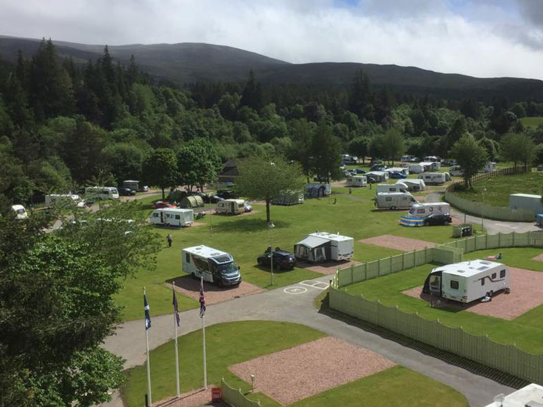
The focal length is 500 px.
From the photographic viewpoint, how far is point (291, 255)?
35.0 m

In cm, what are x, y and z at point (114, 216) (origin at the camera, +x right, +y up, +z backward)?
(-832, -67, -2673)

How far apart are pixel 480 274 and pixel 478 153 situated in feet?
168

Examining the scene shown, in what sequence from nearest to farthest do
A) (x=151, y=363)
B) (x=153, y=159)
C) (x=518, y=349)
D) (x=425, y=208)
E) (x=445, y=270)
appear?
(x=518, y=349) → (x=151, y=363) → (x=445, y=270) → (x=425, y=208) → (x=153, y=159)

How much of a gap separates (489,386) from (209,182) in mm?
59878

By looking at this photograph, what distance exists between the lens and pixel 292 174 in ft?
174

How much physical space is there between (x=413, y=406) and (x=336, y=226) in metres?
32.4

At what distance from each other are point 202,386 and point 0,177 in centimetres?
2685

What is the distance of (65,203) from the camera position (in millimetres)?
25987

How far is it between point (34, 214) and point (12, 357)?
235 inches

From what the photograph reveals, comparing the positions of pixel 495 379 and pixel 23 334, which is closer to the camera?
pixel 23 334

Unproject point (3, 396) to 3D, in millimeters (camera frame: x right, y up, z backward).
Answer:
(-5603, -4034, -10604)

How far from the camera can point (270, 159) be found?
57.1m

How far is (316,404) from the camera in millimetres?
17271

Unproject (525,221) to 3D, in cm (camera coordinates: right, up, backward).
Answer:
(2509, -178, -4861)

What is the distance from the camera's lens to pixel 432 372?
1925 cm

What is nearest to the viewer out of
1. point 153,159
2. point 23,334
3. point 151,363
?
point 23,334

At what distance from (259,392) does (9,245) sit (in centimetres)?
1005

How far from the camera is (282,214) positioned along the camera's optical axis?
186 ft

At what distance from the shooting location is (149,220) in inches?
2176

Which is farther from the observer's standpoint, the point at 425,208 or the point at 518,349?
the point at 425,208

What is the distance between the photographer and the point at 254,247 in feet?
137

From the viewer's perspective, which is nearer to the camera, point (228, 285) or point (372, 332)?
point (372, 332)
